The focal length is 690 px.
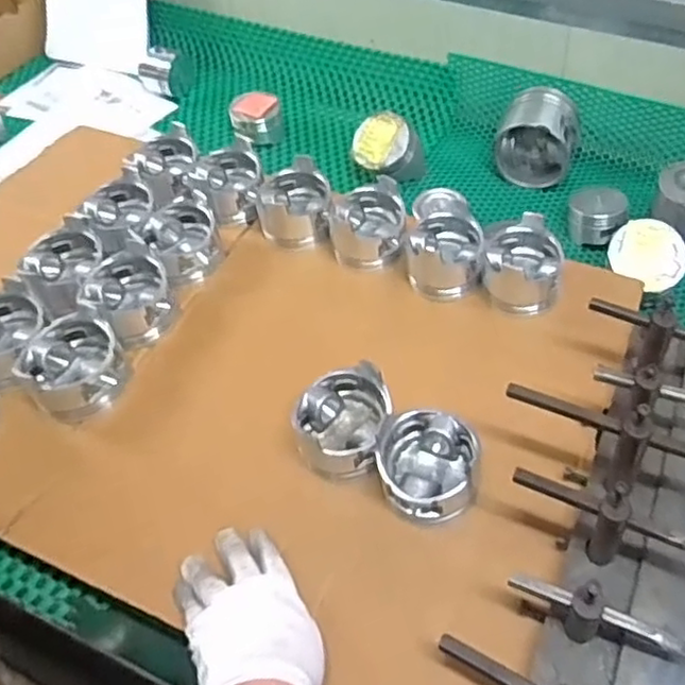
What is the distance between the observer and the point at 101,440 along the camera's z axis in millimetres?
739

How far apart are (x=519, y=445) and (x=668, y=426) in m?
0.14

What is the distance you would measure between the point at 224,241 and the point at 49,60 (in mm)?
796

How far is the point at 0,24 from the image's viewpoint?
1328mm

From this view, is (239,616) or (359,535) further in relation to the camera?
(359,535)

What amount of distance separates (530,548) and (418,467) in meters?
0.12

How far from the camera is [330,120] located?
4.028 ft

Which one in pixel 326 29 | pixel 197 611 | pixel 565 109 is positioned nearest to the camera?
pixel 197 611

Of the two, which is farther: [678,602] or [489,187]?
[489,187]

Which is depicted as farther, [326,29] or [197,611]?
[326,29]

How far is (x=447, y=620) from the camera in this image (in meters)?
0.58

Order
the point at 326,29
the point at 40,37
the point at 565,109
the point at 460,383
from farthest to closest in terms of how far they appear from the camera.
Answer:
the point at 40,37 → the point at 326,29 → the point at 565,109 → the point at 460,383

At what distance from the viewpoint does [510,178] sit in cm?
105.4

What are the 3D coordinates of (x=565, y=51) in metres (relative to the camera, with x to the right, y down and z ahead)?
(0.357, -0.467, 1.012)

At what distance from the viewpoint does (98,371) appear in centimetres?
72.6

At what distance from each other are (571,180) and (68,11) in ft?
3.35

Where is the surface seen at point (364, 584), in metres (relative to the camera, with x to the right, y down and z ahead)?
(0.023, 0.198, 0.606)

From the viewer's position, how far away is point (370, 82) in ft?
3.96

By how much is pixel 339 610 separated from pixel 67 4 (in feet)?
4.15

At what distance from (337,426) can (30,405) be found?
0.32 m

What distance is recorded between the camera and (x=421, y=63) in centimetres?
115.4

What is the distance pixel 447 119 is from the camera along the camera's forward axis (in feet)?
3.80

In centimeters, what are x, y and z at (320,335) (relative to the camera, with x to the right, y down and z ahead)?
(-2.1, -1.2, 79.2)
